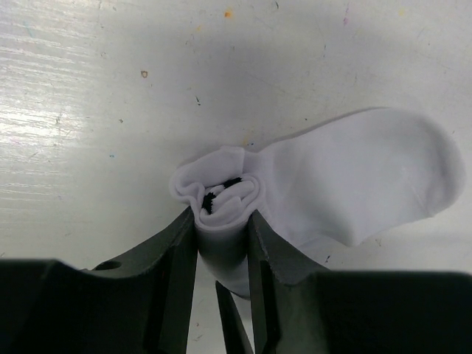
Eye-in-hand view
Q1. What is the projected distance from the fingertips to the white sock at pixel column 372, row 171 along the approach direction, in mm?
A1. 42 mm forward.

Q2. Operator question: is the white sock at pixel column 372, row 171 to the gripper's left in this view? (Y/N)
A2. N

